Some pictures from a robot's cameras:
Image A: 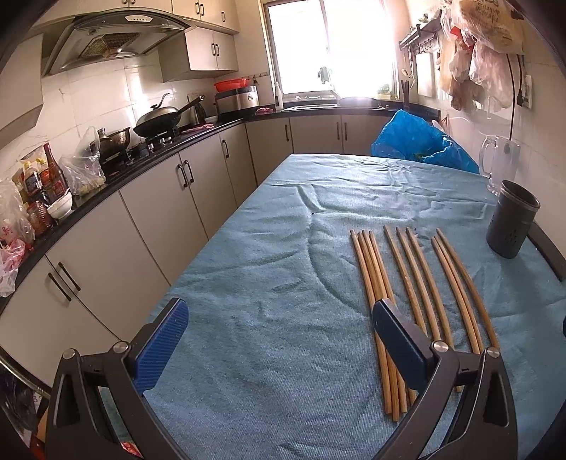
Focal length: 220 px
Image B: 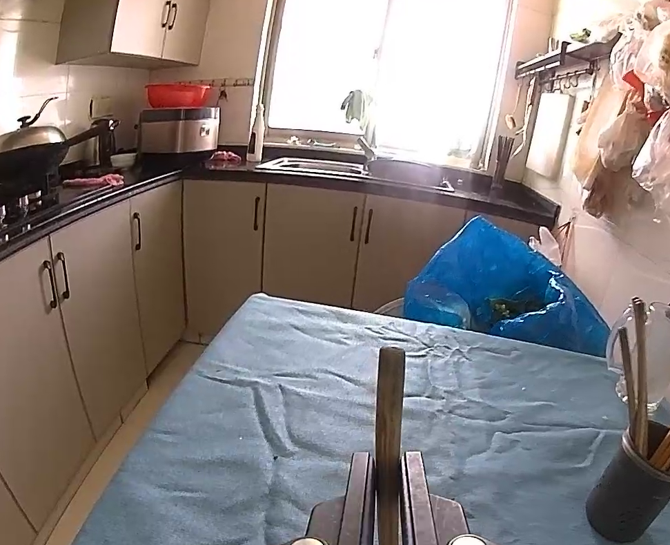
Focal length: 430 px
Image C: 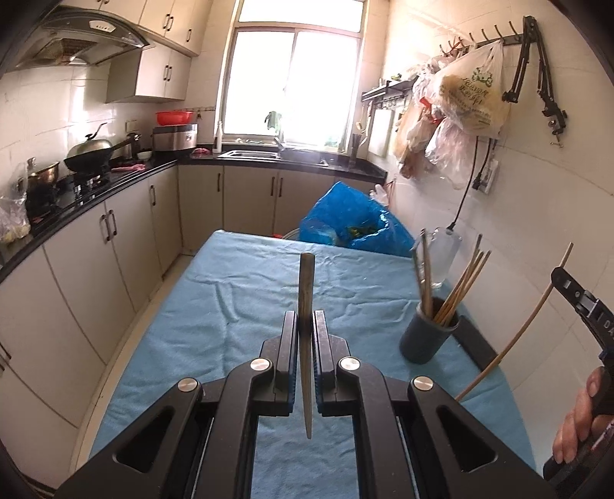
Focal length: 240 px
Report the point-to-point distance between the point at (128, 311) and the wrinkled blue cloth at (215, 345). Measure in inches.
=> 42.3 inches
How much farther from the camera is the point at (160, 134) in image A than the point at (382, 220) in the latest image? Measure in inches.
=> 9.4 inches
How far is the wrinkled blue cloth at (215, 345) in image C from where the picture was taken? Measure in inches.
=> 13.4 inches
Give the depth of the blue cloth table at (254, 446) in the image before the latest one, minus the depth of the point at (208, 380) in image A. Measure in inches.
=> 8.8 inches
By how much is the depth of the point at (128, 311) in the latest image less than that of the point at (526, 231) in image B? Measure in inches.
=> 17.7 inches
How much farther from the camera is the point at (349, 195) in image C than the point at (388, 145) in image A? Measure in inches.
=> 7.3 inches
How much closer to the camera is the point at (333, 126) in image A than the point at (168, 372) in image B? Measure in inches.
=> 12.7 inches
